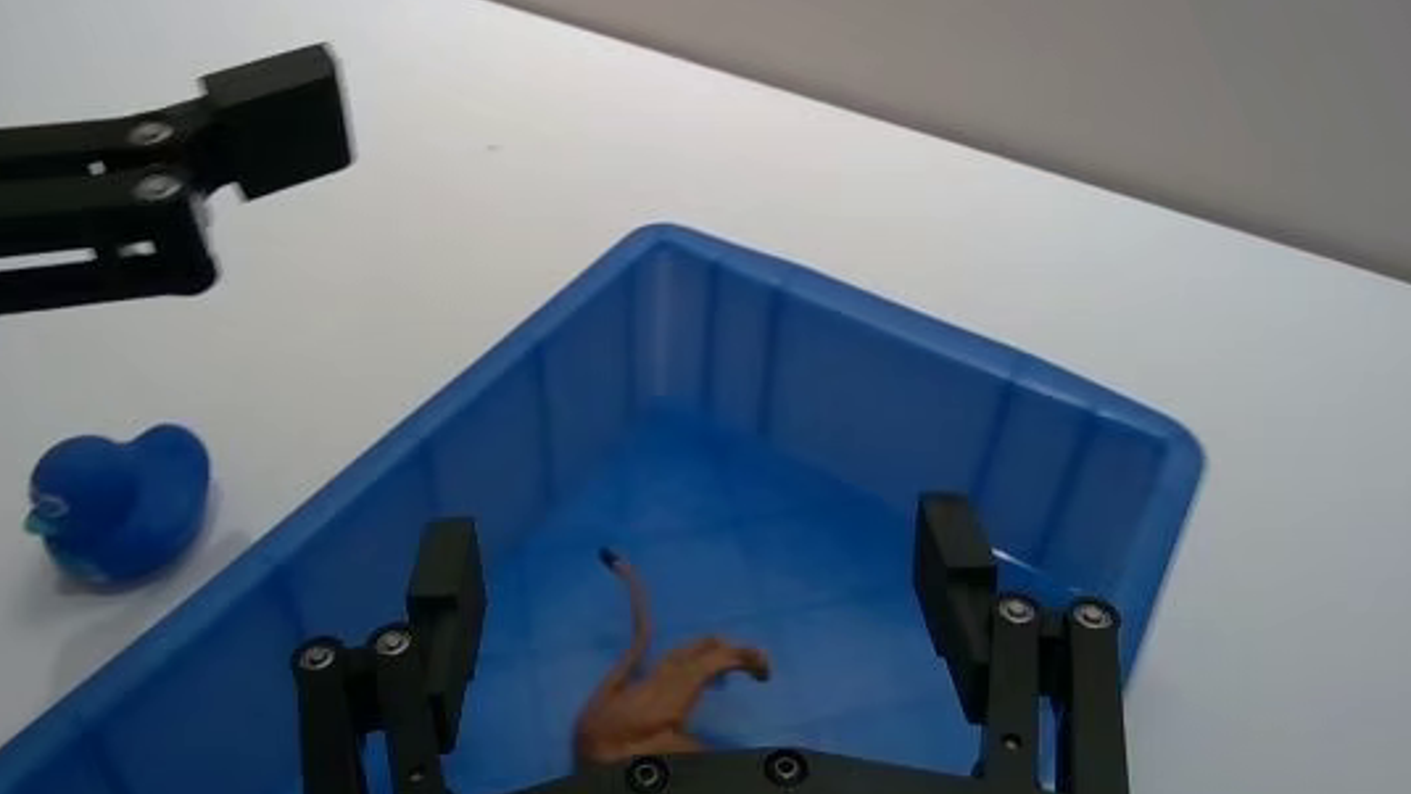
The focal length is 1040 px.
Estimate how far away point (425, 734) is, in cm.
13.6
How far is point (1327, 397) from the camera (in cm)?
38.7
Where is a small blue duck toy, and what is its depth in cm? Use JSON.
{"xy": [122, 510], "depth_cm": 29.7}
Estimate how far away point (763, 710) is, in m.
0.279
